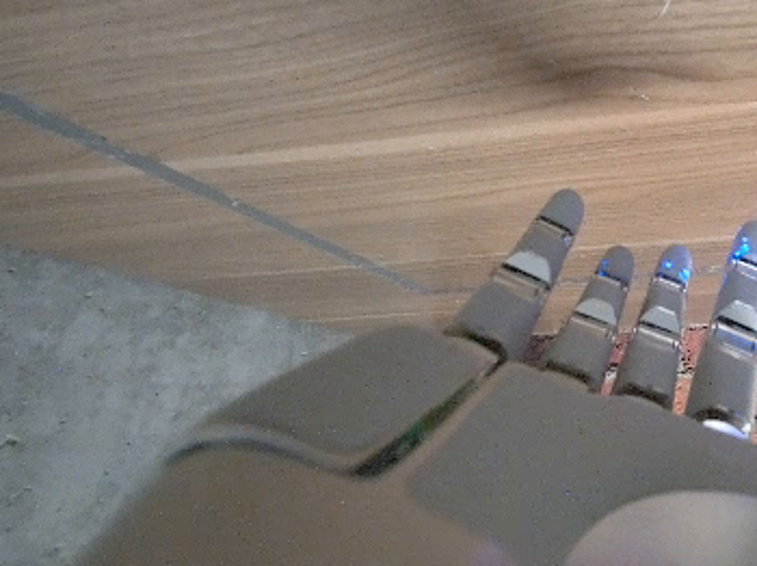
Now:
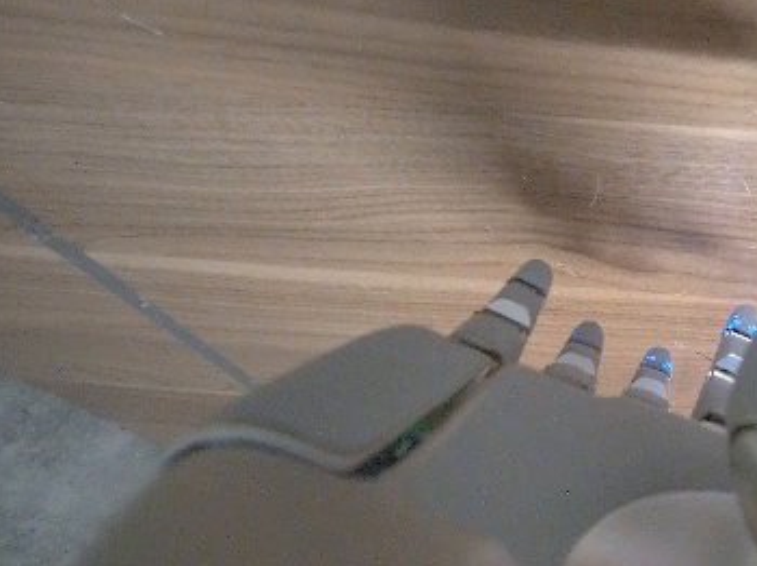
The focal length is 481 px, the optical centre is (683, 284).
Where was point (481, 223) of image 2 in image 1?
[541, 57]
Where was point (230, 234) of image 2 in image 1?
[288, 119]
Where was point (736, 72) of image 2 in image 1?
out of view
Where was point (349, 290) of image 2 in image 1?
[418, 156]
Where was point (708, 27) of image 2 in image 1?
out of view
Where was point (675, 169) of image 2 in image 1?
out of view
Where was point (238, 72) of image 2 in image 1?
out of view
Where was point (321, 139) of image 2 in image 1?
out of view
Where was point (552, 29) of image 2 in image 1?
out of view
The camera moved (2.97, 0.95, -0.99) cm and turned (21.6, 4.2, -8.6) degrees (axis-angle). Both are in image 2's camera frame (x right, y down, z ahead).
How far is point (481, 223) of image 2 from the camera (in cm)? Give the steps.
Same point in image 1: (541, 57)
Lens distortion: small, but non-square pixels can throw off triangulation
Estimated depth: about 23.9 cm
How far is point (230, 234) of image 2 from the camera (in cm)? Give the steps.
Same point in image 1: (288, 119)
Lens distortion: small, but non-square pixels can throw off triangulation
Estimated depth: about 25.7 cm
